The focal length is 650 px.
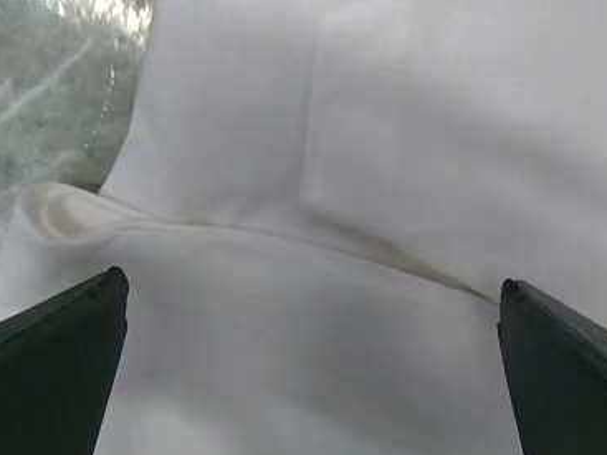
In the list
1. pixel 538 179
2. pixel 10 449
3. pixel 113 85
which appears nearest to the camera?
pixel 10 449

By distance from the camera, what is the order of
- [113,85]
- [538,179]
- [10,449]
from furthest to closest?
[538,179] → [113,85] → [10,449]

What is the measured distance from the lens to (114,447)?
185 millimetres

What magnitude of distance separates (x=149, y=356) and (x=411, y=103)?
99mm

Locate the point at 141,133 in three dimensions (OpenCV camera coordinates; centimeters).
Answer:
(-4.2, -2.5, 17.0)

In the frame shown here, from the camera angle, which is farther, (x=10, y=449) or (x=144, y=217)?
(x=144, y=217)

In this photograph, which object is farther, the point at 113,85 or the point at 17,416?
the point at 113,85

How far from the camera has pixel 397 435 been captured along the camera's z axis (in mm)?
198

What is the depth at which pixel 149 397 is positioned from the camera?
0.595 ft

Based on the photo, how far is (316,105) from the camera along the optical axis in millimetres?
174

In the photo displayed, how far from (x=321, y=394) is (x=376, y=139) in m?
0.07

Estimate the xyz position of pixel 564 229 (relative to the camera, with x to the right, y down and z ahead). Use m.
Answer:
(0.079, 0.000, 0.192)

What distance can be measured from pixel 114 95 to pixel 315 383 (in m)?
0.10

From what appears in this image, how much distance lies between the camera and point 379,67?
0.17m

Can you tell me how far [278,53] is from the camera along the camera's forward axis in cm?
17.0

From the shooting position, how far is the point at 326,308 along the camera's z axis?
182mm

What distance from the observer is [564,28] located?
0.586 ft

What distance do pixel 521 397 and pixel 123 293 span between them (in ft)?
0.30

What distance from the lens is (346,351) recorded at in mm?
187

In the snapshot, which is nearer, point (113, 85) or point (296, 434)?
point (113, 85)

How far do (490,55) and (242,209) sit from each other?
81 mm

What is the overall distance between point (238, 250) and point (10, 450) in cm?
8.5

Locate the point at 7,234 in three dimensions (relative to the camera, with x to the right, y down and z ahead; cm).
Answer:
(-7.5, 0.2, 16.7)
